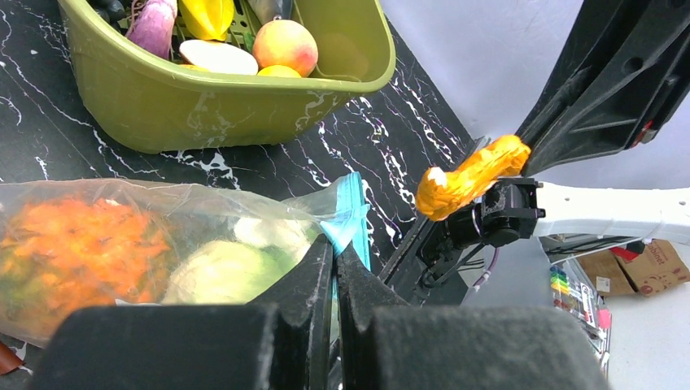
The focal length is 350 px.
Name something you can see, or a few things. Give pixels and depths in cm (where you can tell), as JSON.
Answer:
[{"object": "light-blue zipper", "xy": [351, 213]}, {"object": "olive-green tub", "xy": [203, 114], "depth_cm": 27.4}, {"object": "pale-green cabbage", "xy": [220, 272]}, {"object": "orange pineapple", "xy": [73, 244]}]

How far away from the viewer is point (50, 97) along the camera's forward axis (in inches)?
12.26

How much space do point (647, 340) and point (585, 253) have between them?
87.98 inches

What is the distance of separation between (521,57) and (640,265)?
2.51 metres

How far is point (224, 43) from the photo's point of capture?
406 millimetres

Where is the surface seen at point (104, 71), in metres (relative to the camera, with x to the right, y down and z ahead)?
(-0.156, -0.085, 0.231)

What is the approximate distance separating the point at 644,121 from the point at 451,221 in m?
0.34

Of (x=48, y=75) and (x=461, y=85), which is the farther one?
(x=461, y=85)

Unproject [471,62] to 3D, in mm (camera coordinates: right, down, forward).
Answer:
(262, -269, 690)

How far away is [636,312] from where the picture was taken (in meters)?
2.42

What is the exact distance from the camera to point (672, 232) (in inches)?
16.70

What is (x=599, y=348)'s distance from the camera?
0.77 m

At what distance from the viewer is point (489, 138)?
76.8cm

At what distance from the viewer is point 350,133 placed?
52.5 centimetres

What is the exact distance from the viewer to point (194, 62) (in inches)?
13.01

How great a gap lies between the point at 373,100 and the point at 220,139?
1.029 ft

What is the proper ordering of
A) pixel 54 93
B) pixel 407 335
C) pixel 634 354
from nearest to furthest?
pixel 407 335 < pixel 54 93 < pixel 634 354

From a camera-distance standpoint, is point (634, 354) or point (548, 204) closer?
point (548, 204)
